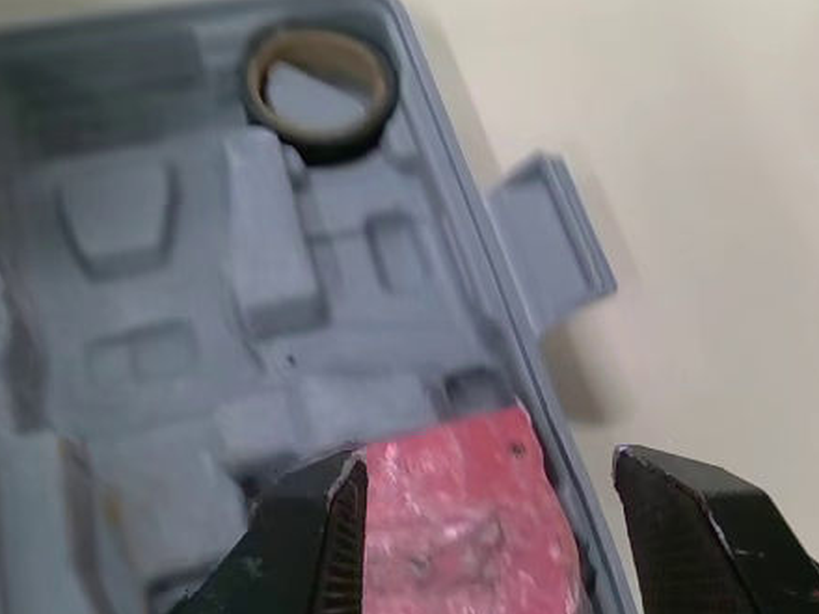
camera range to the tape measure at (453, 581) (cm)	14
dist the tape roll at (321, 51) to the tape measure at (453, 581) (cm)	15
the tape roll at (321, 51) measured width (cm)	4
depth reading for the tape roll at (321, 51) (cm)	20
